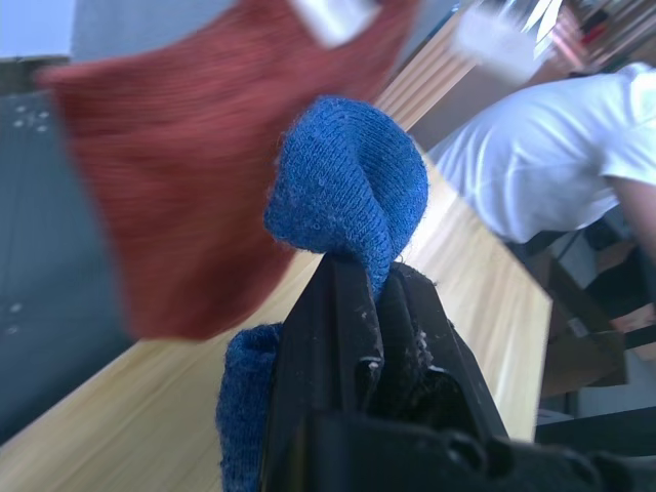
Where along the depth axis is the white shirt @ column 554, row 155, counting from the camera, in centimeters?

I'd estimate 77.7 cm.

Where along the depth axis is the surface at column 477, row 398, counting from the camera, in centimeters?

I'd estimate 6.1 cm.

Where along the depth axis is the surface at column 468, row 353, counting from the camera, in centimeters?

I'd estimate 6.9 cm.

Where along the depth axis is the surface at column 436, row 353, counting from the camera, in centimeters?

I'd estimate 6.5 cm.

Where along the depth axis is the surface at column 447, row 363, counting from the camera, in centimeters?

I'd estimate 6.4 cm.

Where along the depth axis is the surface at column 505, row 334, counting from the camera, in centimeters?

I'd estimate 39.1 cm.

